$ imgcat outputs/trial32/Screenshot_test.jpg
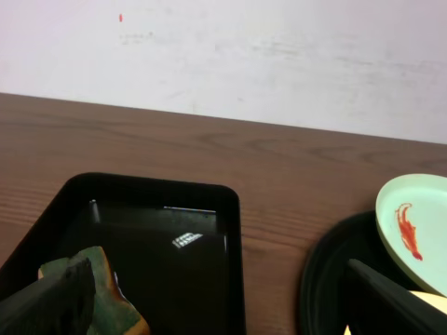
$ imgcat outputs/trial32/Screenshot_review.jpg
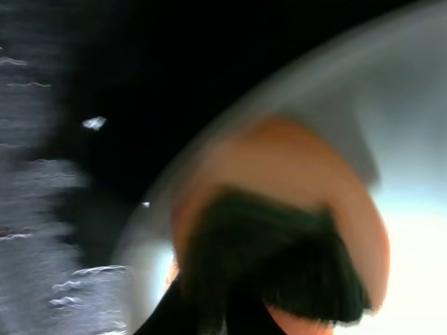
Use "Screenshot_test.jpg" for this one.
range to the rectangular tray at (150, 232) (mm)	323
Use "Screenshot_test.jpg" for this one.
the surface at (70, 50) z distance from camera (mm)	556
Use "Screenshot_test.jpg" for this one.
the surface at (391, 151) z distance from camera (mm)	569
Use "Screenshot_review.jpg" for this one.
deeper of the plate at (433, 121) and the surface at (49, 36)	plate at (433, 121)
